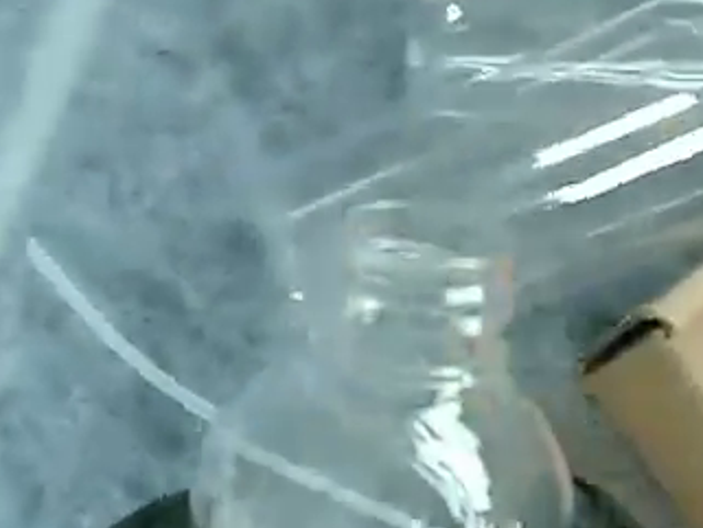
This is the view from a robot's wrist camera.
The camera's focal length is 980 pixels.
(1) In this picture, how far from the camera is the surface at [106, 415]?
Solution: 18.8 centimetres from the camera.
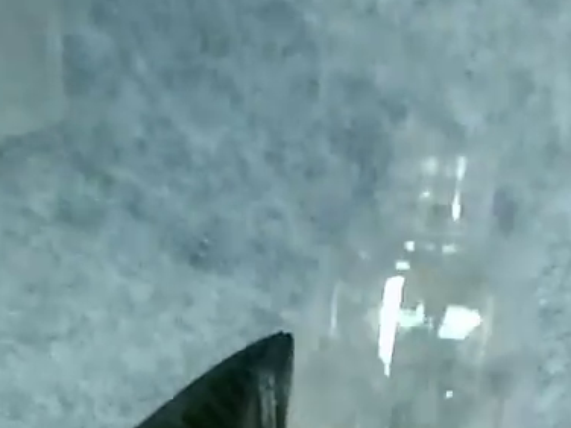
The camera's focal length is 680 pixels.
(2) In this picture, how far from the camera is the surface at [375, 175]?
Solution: 13.4 centimetres from the camera.
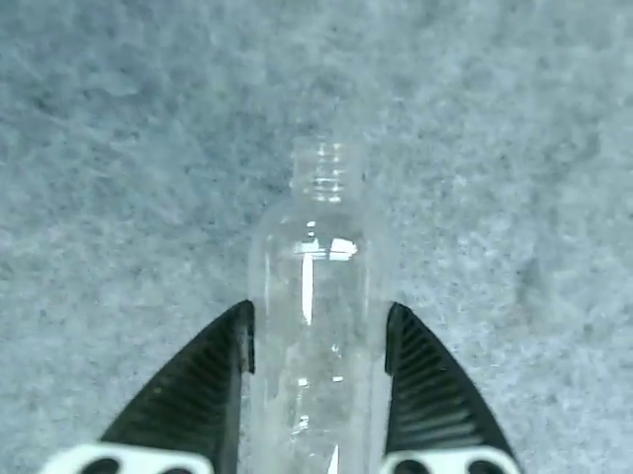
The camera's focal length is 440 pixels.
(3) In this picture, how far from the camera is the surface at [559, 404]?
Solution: 16.2 centimetres from the camera.
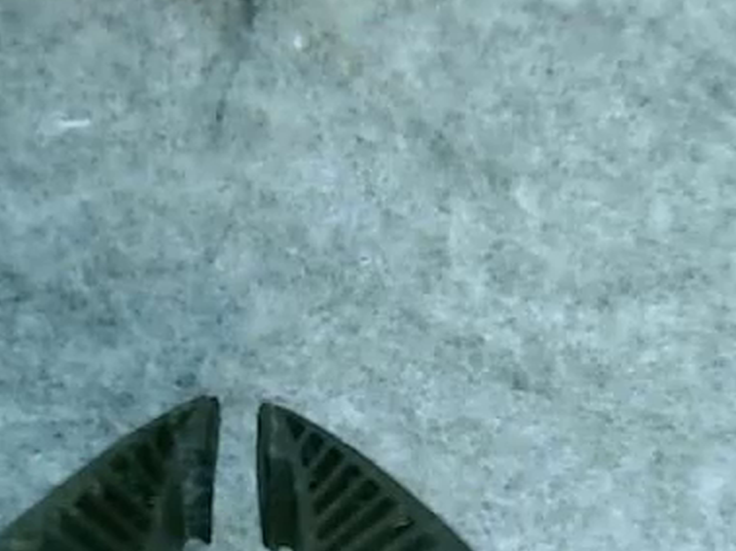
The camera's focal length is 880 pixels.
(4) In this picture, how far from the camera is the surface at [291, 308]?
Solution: 13.6 centimetres from the camera.
